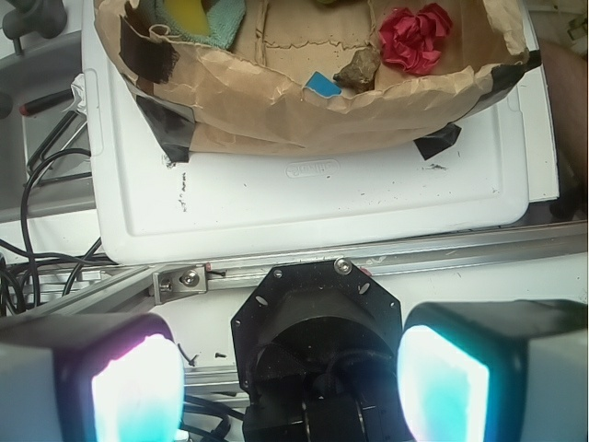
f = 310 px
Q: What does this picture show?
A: A robot's gripper camera looks down on an open brown paper container holding a few small items, set on a white plastic surface beside metal rails and black cables.
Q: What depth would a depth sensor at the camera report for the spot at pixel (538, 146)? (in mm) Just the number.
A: 290
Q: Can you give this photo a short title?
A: Robot workspace from above
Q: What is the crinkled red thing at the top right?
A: It looks like a crumpled piece of red paper.
